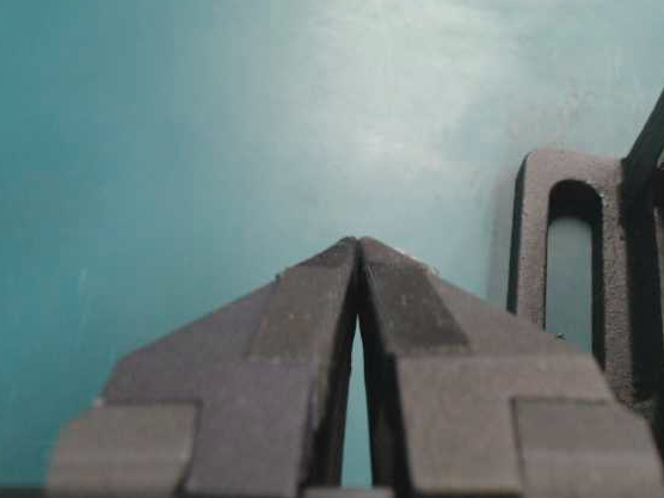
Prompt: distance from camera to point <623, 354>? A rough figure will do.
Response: 0.10 m

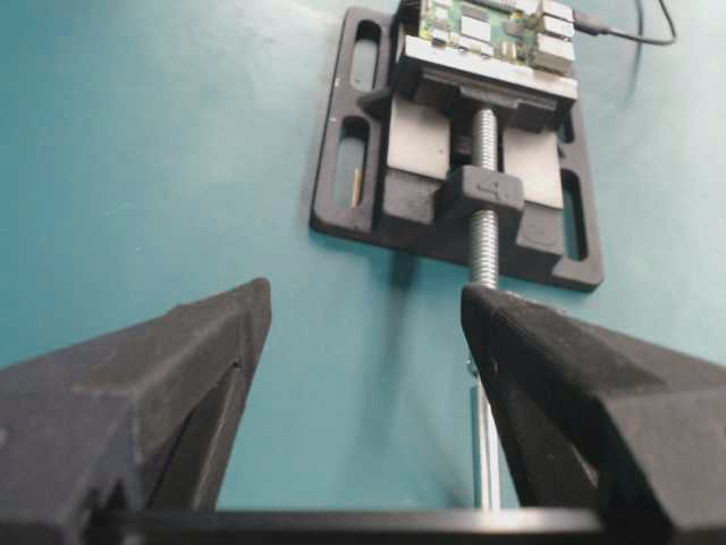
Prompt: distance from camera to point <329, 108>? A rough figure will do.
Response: 0.43 m

